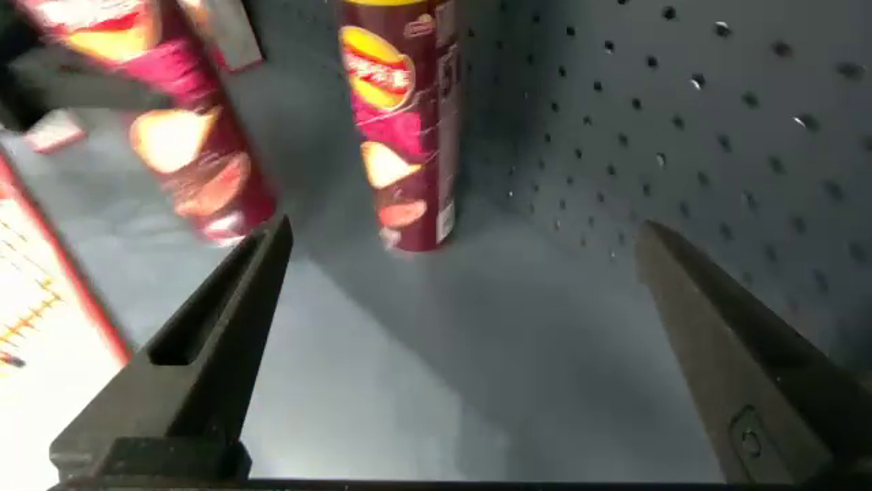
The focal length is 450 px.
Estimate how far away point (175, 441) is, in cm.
6.3
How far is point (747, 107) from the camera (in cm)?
21.3
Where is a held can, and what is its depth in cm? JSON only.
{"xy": [191, 137], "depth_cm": 23.2}
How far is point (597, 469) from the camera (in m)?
0.272
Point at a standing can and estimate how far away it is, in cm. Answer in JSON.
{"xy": [402, 123], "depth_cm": 26.9}
